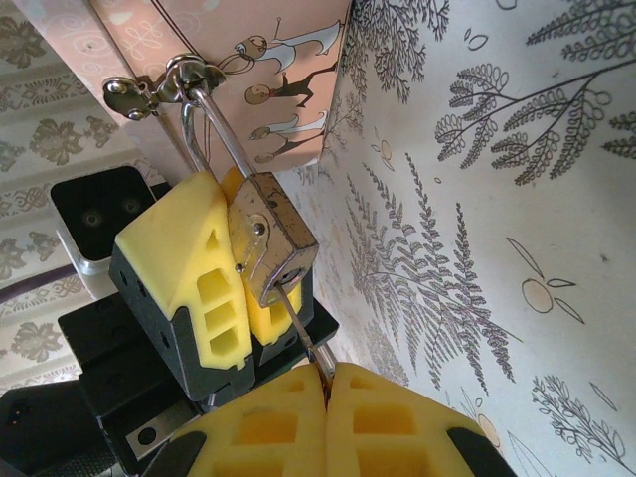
Prompt: Less than 9 in between the lens and the spot at [194, 153]?
Response: yes

Prompt: The spot at [156, 42] — depth (inches)?
Response: roughly 4.3 in

Prompt: Range to the spot at [133, 359] (inches)?
Response: roughly 5.8 in

Prompt: Looking at this photo, what's the depth of the spot at [198, 275] (inches)?
Response: roughly 4.3 in

Prompt: Quick one: the spot at [420, 422] or the spot at [386, 297], which is farther out from the camera?
Response: the spot at [386, 297]

Prompt: Guess how far the spot at [245, 384] is from the lens. Use inches.
Response: roughly 5.6 in

